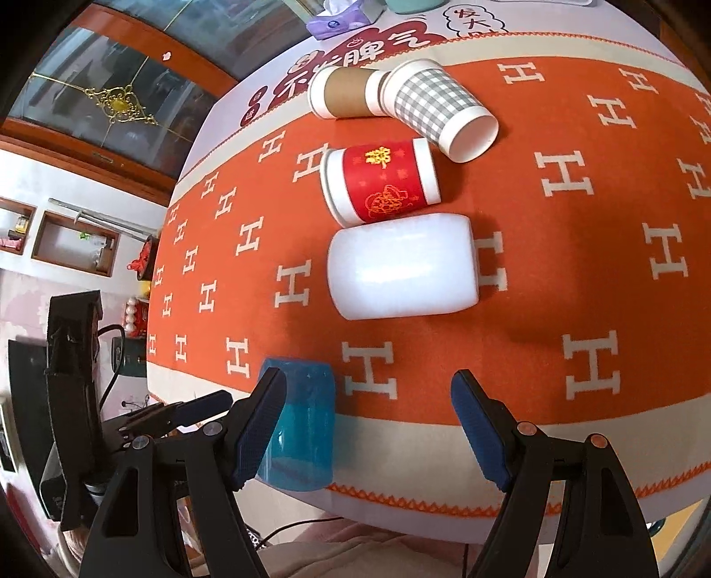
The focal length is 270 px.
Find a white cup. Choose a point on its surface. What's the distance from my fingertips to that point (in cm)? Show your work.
Where the fingertips would meet: pixel (369, 381), depth ≈ 12.9 cm
White cup: pixel (411, 266), depth ≈ 15.8 cm
Forward = object depth - fingertip depth = 15.8 - 12.9 = 2.9 cm
Right of the fingertips ≈ 2.5 cm
Down from the fingertips ≈ -6.0 cm
Total distance = √(forward² + right² + down²) = √(2.9² + 2.5² + (-6.0)²) = 7.1 cm
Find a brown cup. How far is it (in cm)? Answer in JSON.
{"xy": [339, 91], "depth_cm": 21.9}
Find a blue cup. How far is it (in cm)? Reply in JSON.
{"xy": [297, 462], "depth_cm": 16.7}
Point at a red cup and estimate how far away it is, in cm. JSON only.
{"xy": [369, 183], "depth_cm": 17.7}
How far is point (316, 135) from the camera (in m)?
0.30
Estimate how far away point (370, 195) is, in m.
0.18
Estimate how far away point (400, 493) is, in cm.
18.8
